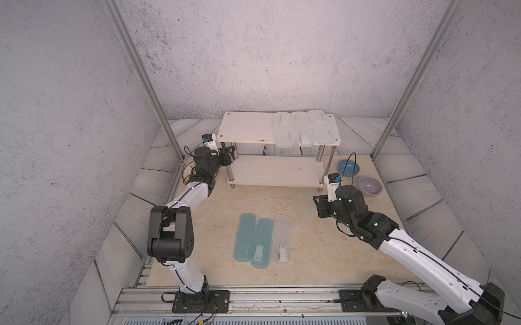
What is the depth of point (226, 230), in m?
0.939
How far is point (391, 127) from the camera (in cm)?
108.6
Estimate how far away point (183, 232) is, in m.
0.488
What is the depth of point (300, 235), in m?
0.916
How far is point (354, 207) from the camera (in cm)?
54.4
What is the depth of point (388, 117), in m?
1.076
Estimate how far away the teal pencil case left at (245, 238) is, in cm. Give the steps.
Edges: (242, 262), (248, 213)
Real size ≈ 22.1 cm
Size in pixels = √((248 − 242)² + (262 − 213)²) = 49 px
Focal length ≈ 200 px
Distance = focal length × real size / size in pixels = 200 × 22.1 / 49 = 90.2 cm
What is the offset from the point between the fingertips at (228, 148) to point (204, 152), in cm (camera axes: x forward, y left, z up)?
-20.1, 4.9, -3.5
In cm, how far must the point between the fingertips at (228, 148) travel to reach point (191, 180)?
27.4
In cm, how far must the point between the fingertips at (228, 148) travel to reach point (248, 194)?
27.8
